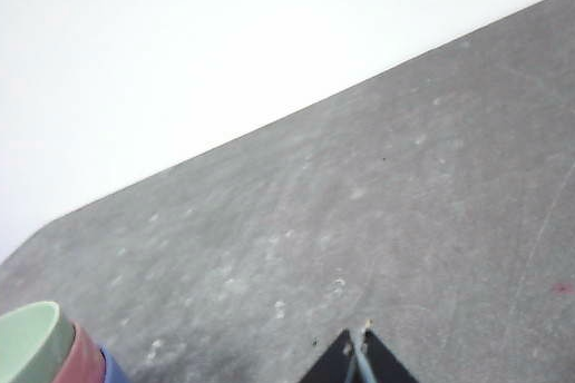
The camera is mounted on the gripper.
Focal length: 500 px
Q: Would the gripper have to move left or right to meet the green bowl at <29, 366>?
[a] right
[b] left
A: [b] left
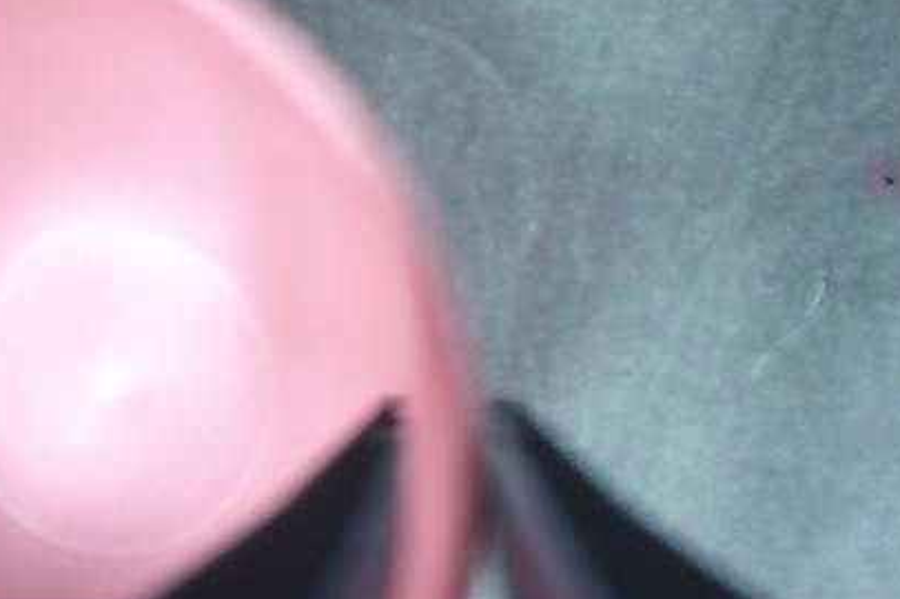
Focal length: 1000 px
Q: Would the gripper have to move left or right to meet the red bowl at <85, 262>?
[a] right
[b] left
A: [b] left
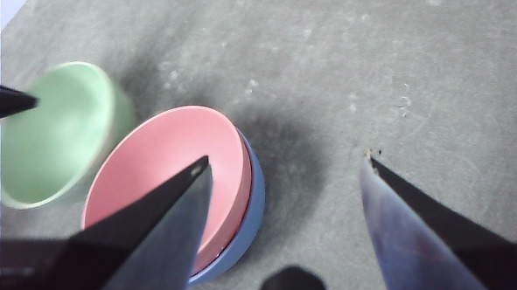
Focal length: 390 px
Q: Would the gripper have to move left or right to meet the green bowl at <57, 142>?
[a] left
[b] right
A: [a] left
